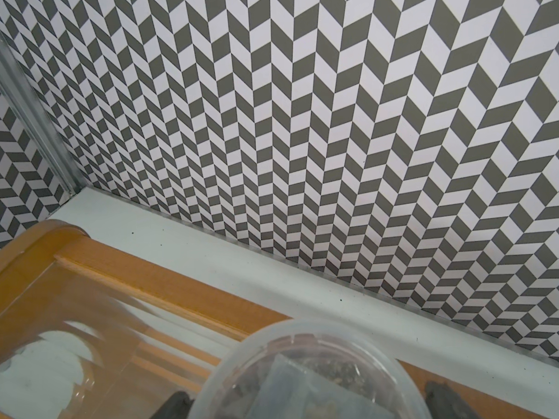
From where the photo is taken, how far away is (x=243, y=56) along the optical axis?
33.7 centimetres

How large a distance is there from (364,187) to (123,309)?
298 millimetres

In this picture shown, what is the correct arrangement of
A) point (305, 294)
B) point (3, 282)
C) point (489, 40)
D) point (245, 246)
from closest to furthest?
point (3, 282)
point (489, 40)
point (305, 294)
point (245, 246)

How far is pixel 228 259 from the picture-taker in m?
0.530

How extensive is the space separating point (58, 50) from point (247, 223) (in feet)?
1.129

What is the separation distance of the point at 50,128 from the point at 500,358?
31.26 inches

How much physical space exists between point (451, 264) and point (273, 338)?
39.0cm

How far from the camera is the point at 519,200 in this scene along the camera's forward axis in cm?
32.0

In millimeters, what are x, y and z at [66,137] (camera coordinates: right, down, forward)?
(-375, -118, 557)

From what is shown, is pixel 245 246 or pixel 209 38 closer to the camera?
pixel 209 38

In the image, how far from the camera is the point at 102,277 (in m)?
0.178

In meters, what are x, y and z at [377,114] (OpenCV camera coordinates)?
(0.102, -0.091, 0.322)

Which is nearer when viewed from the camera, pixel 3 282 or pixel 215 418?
pixel 215 418

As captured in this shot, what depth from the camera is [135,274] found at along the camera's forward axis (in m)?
0.179

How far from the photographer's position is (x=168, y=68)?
1.253ft

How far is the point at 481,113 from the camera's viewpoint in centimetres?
28.5

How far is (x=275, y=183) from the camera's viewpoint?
0.437m
